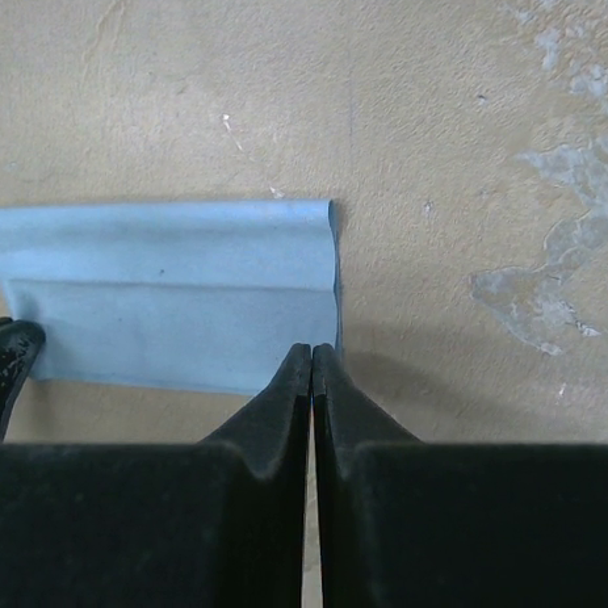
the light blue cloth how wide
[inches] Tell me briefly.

Approximately 2.7 inches.

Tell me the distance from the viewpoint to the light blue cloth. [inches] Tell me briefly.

Looks like 7.0 inches.

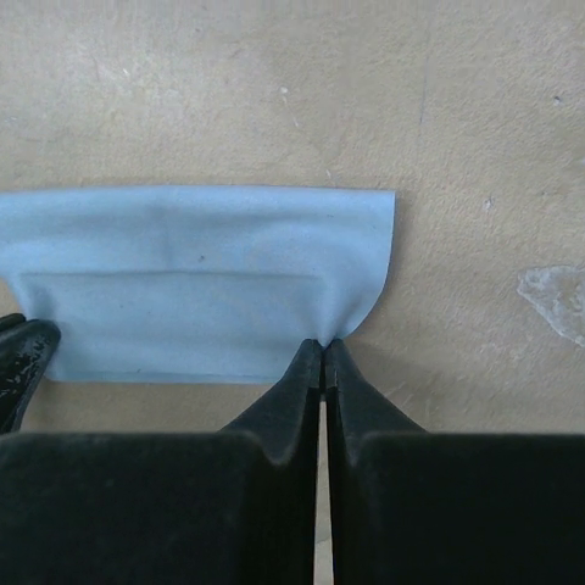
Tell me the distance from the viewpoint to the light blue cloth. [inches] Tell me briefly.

Looks like 6.2 inches.

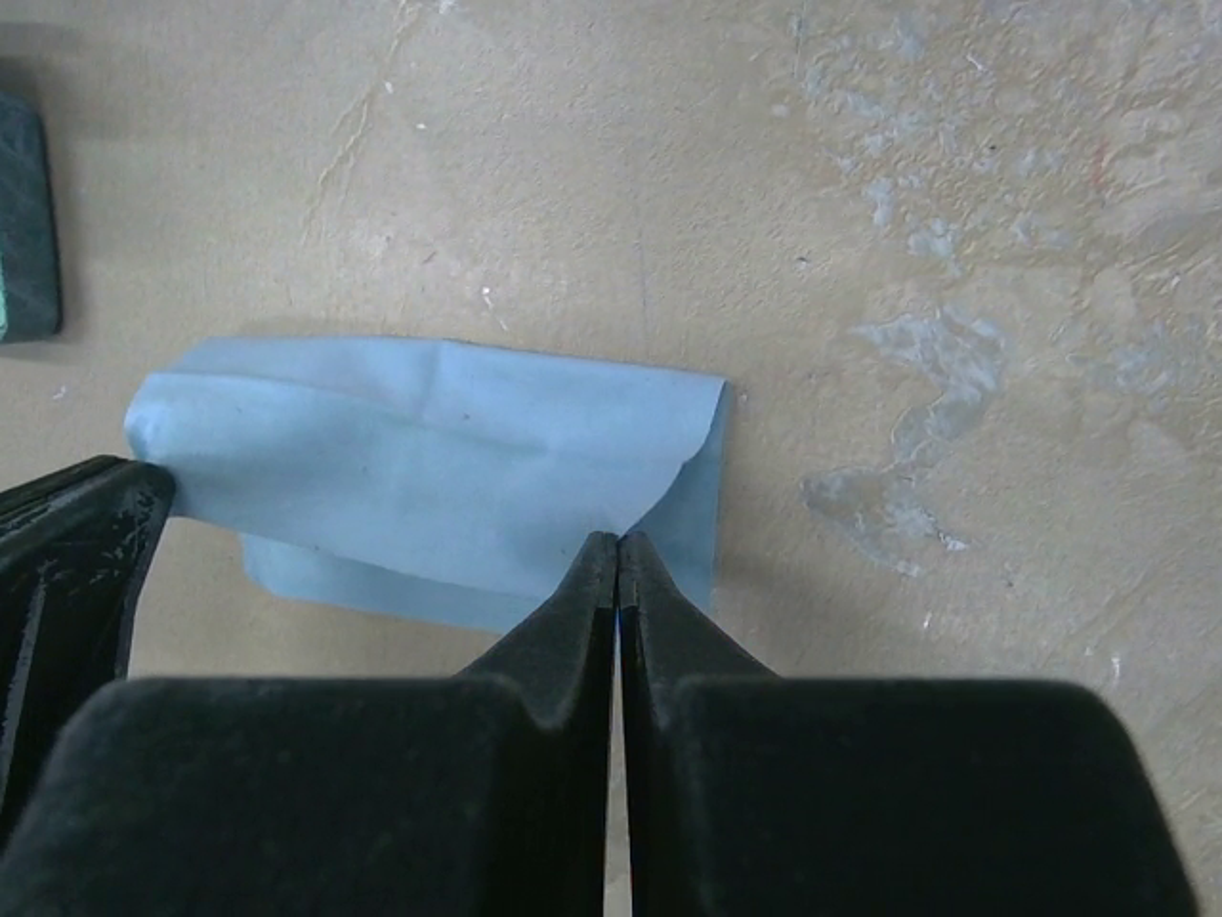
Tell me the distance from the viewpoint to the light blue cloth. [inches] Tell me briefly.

Looks like 7.0 inches.

